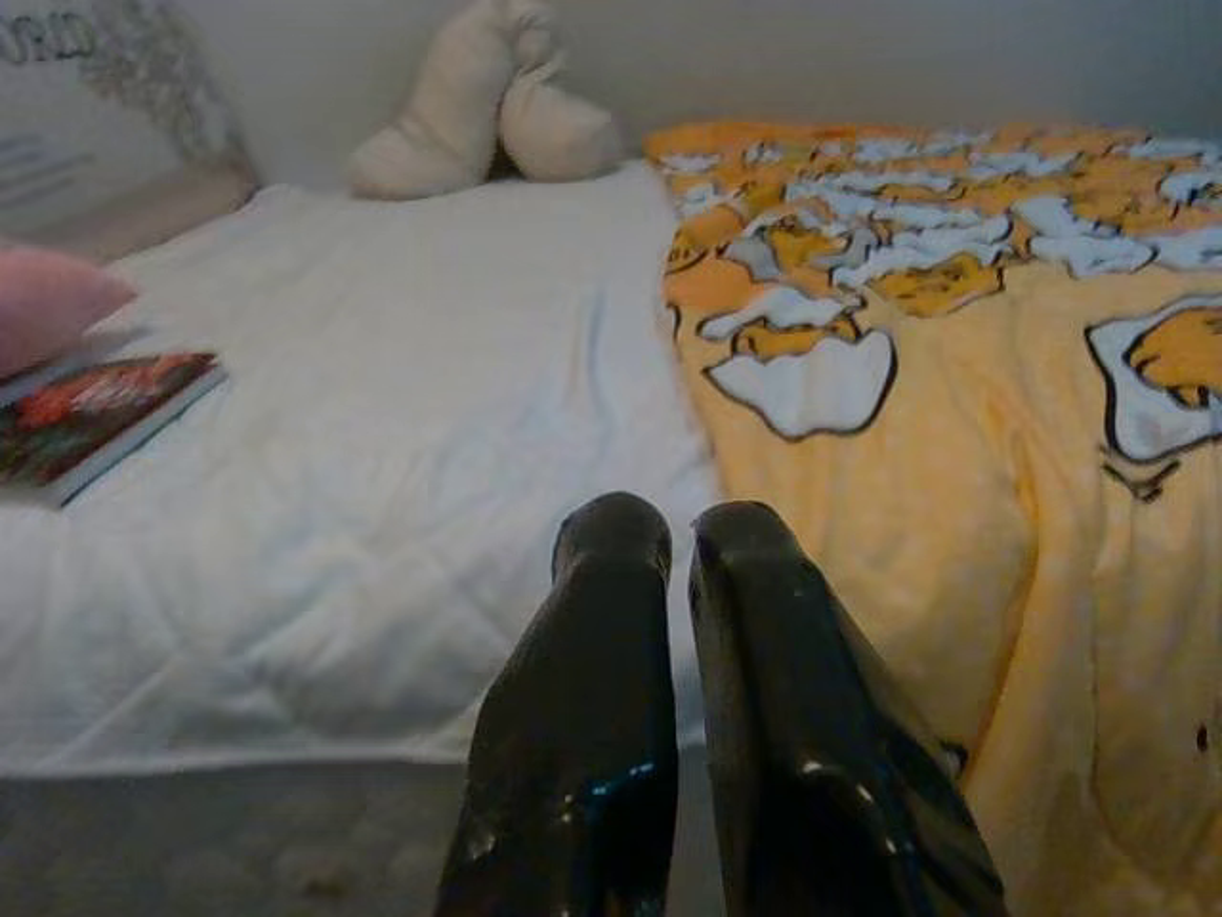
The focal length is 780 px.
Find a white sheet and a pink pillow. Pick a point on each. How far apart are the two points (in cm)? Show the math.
White sheet: at (302, 581), depth ≈ 43.3 cm
Pink pillow: at (52, 295), depth ≈ 67.2 cm
Gap in the image plane ≈ 37.8 cm
Depth gap = 67.2 - 43.3 = 23.9 cm
Total distance = sqrt(gap in the image plane^2 + depth gap^2) = sqrt(37.8^2 + 23.9^2) = 44.7 cm
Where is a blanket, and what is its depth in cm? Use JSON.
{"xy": [948, 335], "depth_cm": 53.4}
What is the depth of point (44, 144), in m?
1.029
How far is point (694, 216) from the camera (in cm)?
88.5
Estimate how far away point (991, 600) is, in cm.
38.8
